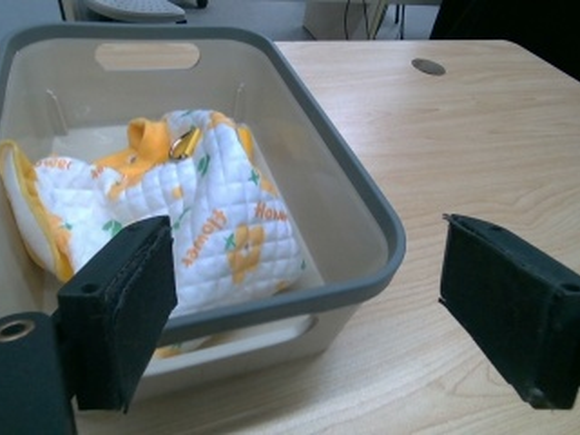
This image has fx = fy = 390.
| small dark round grommet pixel | column 430, row 67 |
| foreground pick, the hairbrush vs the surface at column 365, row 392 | Can't see any hairbrush. |
| pixel of the grey plastic basket | column 356, row 191 |
